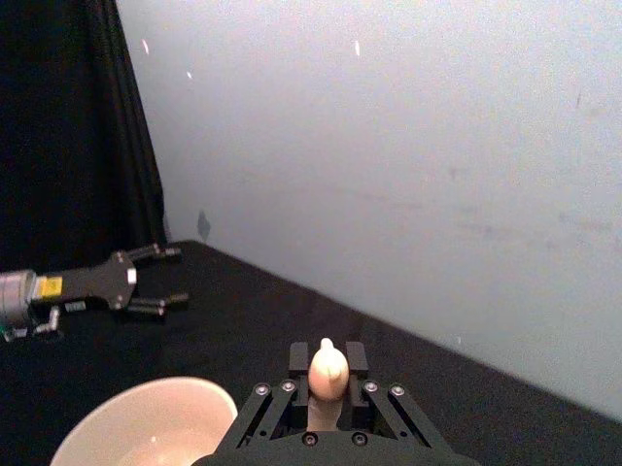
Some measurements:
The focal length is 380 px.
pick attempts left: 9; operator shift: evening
Prompt: Seen from the camera, which is farther off, the surface at <128, 327> or the surface at <73, 300>?
Response: The surface at <128, 327>

Prompt: Is the distance from the camera to the spot @ <146, 422> smaller than the distance from the camera to the surface at <121, 88>? Yes or no?
Response: Yes

Prompt: What's the depth of the surface at <255, 111> in this frame? Roughly is fine.
Response: 25 inches

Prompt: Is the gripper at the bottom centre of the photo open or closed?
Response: It is closed around a pale object with a small pointed tip.

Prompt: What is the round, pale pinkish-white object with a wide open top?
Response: It looks like a bowl.

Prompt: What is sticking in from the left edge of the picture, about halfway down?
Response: another robot arm

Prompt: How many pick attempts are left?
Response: There are 9 pick attempts left.

